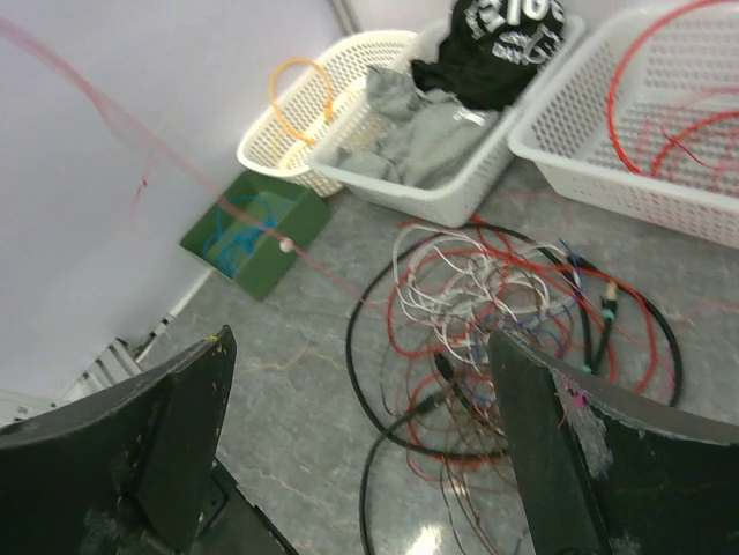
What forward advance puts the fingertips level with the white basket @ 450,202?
33.3 cm.
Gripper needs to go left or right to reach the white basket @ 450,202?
Right.
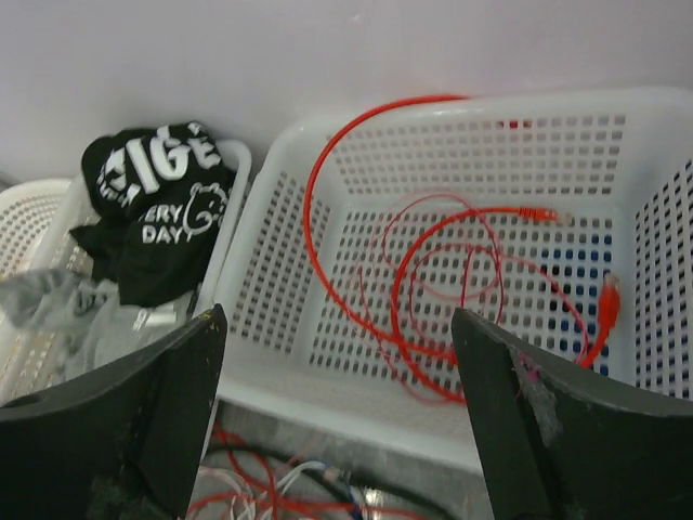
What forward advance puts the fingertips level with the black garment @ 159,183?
21.8 cm.
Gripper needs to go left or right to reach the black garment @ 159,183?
Left.
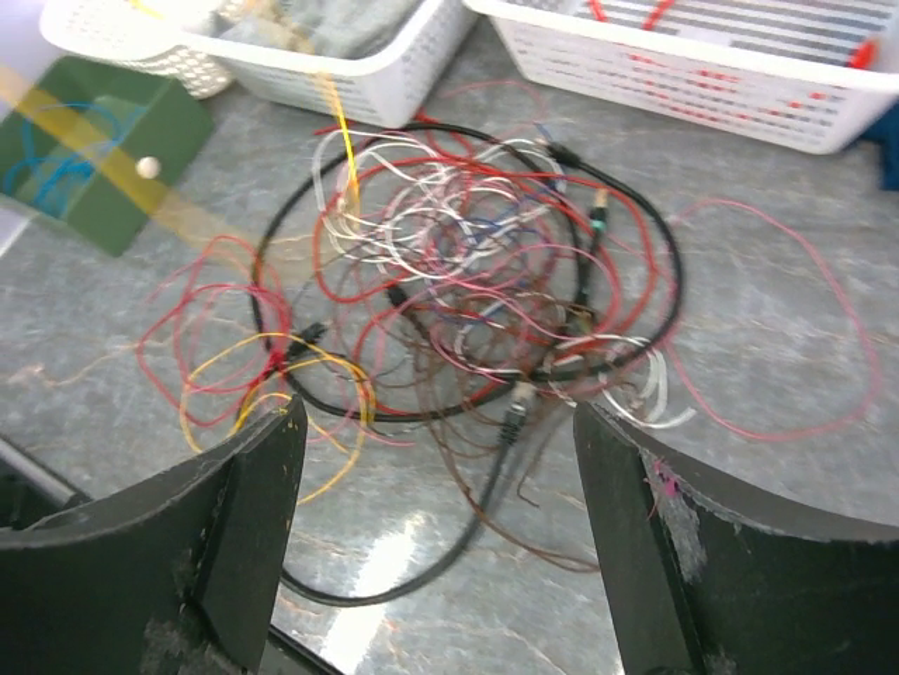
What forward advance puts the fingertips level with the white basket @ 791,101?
28.2 cm.
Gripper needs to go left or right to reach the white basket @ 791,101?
Right.
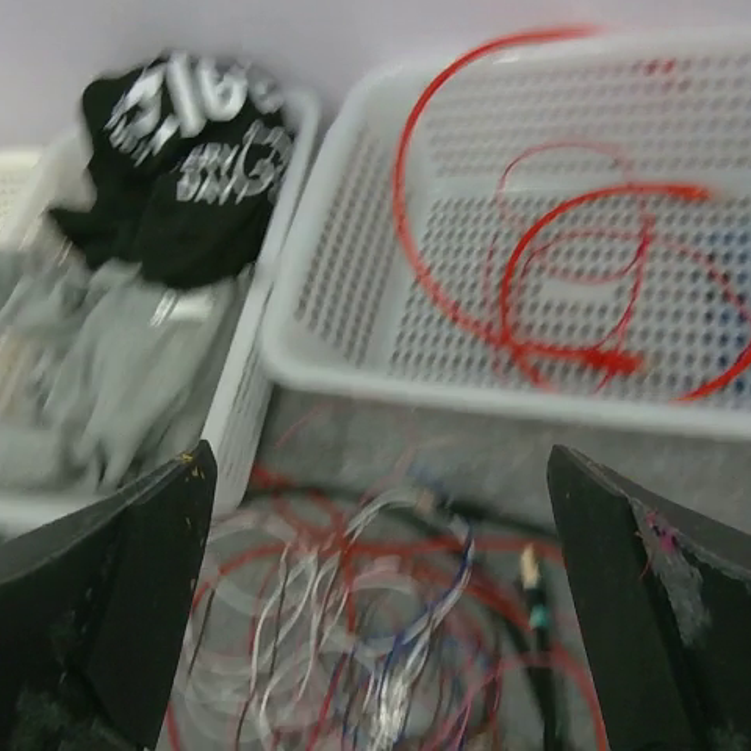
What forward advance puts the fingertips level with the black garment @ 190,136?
30.9 cm.
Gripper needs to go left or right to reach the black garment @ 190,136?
Left.
